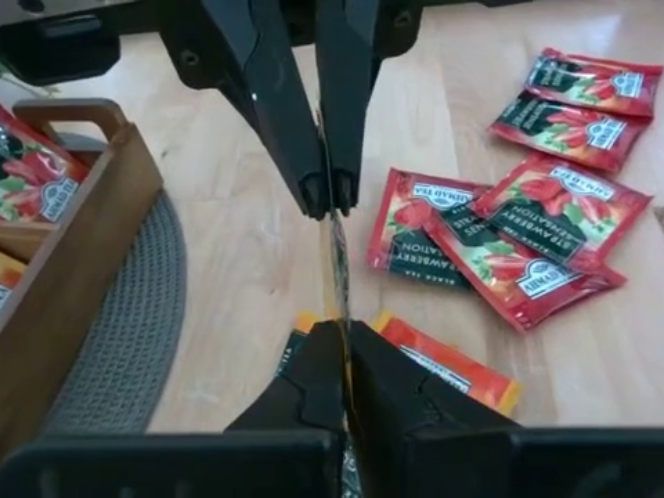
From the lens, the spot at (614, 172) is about 26.7 centimetres away.
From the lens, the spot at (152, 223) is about 27.0 centimetres away.
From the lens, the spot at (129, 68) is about 40.2 centimetres away.
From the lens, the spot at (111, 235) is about 23.9 centimetres away.
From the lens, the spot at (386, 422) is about 7.0 centimetres away.
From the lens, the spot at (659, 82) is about 31.6 centimetres away.
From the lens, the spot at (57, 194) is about 25.2 centimetres away.
